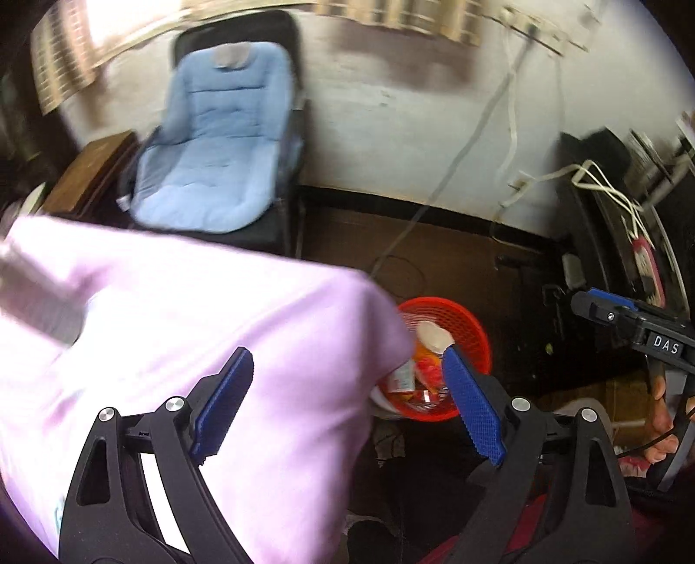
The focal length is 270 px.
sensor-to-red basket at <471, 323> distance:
0.425 m.
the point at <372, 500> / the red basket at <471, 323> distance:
0.748 m.
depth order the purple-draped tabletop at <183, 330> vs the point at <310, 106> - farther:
The point at <310, 106>.
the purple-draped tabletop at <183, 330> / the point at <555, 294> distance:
1.271 m.
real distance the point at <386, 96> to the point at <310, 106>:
0.258 m.
